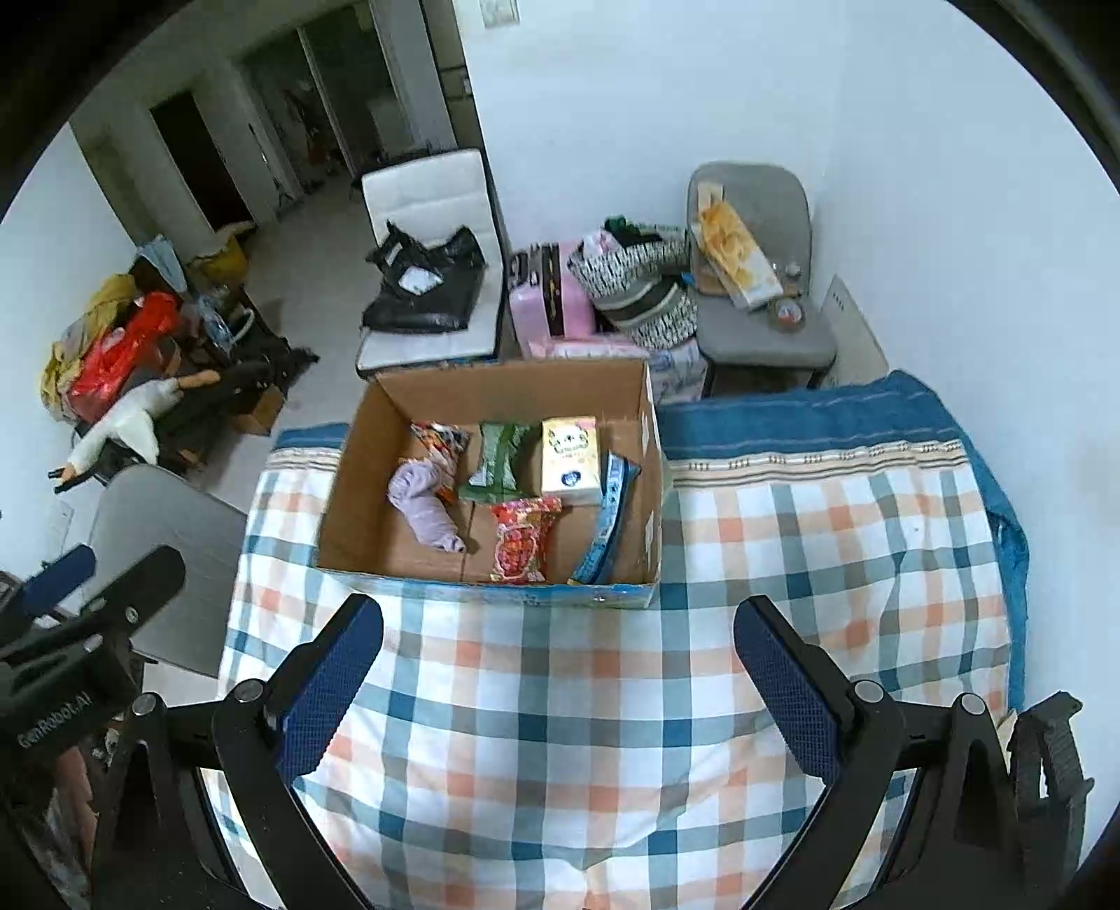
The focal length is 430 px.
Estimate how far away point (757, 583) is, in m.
0.42
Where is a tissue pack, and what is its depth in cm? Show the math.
Position in the image: (571, 459)
Edges: (571, 417), (571, 504)
Size in the image = 504 − 417 = 87 px
True size ≈ 10.0 cm
Depth = focal length × true size ÷ size in the image = 430 × 10.0 ÷ 87 = 49.4 cm
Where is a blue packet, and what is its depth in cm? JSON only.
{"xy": [609, 518], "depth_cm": 45.0}
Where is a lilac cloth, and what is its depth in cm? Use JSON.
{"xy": [427, 505], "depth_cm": 45.5}
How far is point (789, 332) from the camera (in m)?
0.99
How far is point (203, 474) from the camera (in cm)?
156.2
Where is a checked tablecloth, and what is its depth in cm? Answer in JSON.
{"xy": [560, 700], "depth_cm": 38.7}
